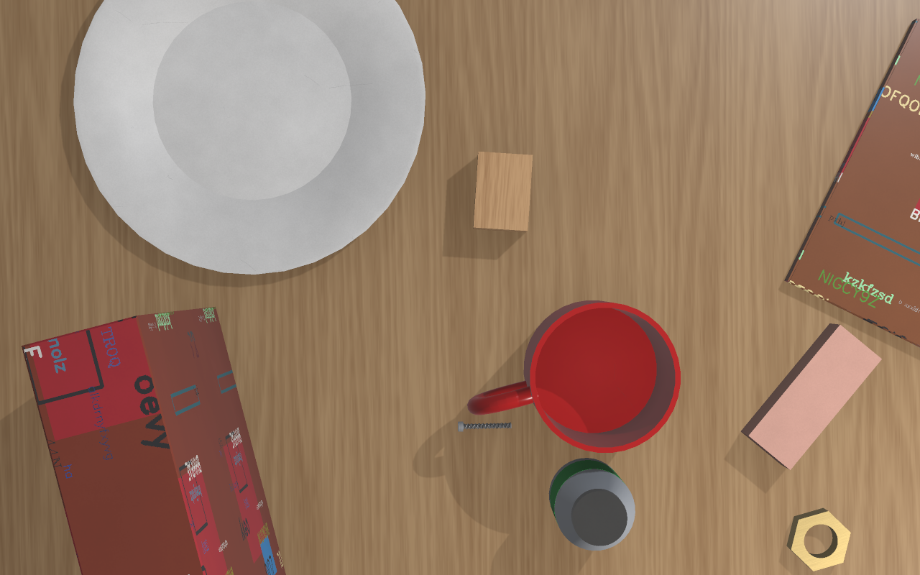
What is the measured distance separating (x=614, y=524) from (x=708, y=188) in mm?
232

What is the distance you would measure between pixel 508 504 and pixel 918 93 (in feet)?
1.141

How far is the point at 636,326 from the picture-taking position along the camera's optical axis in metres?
1.193

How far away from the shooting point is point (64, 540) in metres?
1.198

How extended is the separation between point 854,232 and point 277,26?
36.7 cm

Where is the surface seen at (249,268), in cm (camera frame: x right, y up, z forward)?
(-12.5, 1.1, 117.9)

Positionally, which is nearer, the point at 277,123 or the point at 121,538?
the point at 121,538

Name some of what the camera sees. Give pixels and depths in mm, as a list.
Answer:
- block (502,192): 1156 mm

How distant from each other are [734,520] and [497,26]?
33.1 centimetres

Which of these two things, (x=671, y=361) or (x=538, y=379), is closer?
(x=671, y=361)

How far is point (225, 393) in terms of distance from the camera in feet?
3.731

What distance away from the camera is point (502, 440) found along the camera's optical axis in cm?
119.7

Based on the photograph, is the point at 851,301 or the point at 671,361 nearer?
the point at 671,361

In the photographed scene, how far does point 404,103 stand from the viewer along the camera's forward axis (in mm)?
1181

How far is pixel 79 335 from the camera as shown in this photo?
2.968ft

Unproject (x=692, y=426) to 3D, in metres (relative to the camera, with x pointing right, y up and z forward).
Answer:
(0.140, -0.084, 1.197)

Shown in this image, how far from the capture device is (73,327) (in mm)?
1197

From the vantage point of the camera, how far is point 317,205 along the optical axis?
46.73 inches
